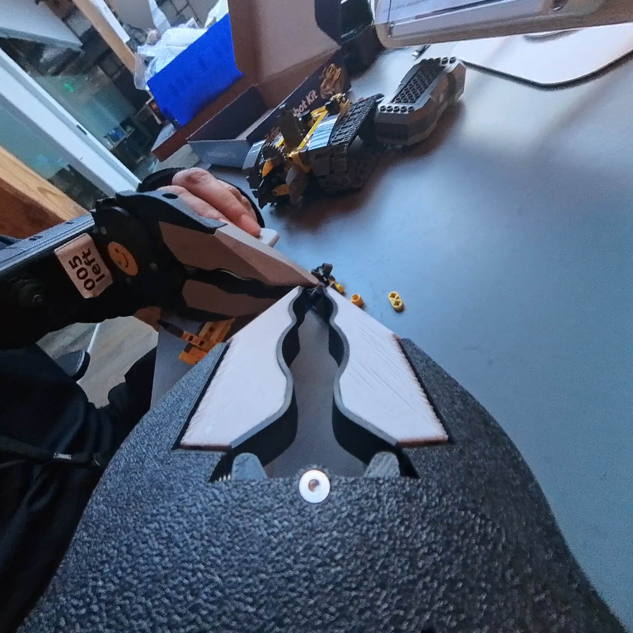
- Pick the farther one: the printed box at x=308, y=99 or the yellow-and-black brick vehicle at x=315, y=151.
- the printed box
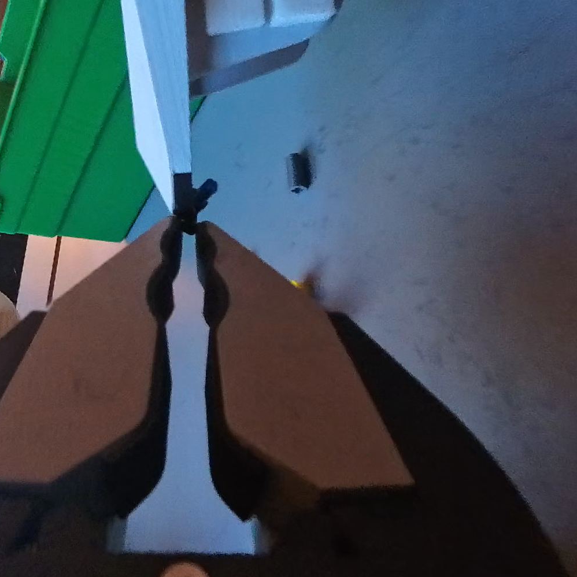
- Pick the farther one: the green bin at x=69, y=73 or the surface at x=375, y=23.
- the green bin at x=69, y=73
